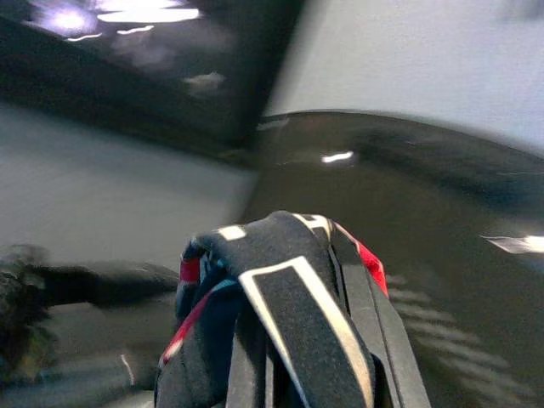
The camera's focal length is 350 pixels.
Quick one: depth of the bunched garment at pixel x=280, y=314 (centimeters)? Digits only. 6.5
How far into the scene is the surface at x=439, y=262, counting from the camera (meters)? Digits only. 0.287
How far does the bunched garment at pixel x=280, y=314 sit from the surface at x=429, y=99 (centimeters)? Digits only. 52.8
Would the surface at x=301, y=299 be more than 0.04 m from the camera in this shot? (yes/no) yes
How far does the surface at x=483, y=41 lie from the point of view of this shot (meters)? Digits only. 0.453
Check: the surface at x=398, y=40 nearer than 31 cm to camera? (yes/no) no
